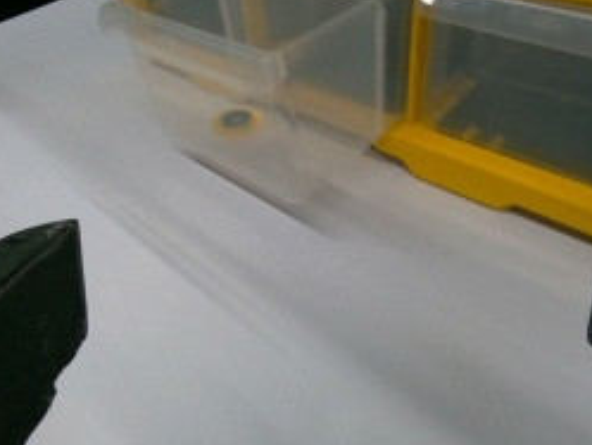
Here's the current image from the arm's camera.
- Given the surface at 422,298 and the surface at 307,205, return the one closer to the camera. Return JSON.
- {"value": "surface at 422,298"}
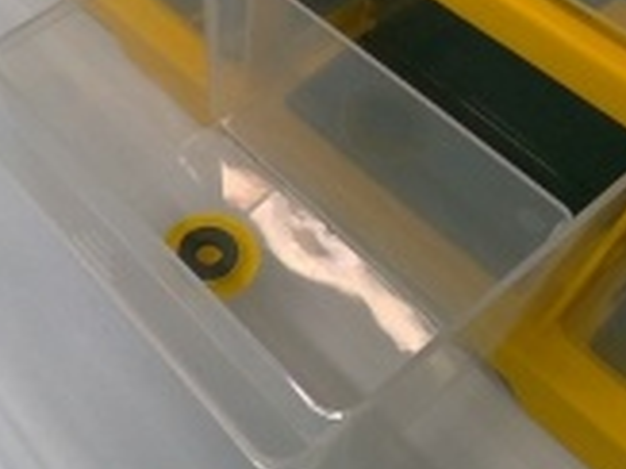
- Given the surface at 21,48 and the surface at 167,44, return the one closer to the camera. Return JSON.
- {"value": "surface at 21,48"}
